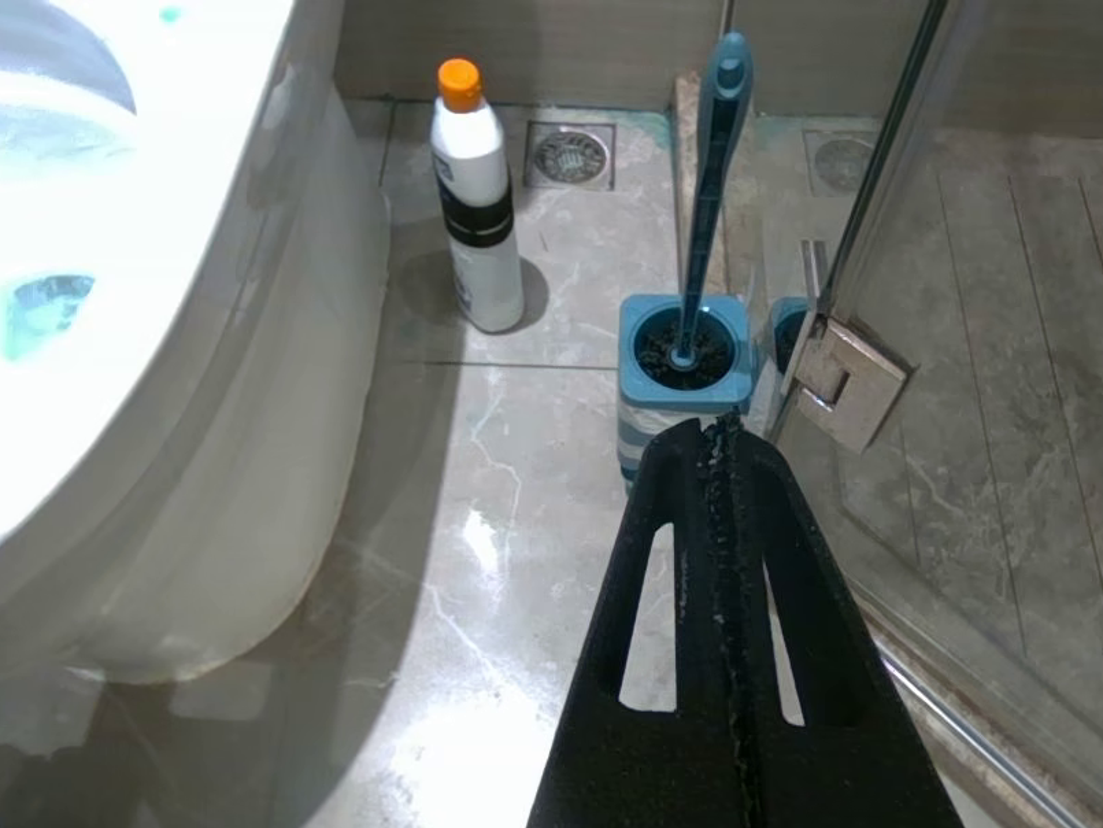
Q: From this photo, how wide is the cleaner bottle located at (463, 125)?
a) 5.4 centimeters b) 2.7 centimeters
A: a
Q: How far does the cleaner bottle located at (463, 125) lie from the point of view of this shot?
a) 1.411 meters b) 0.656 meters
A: b
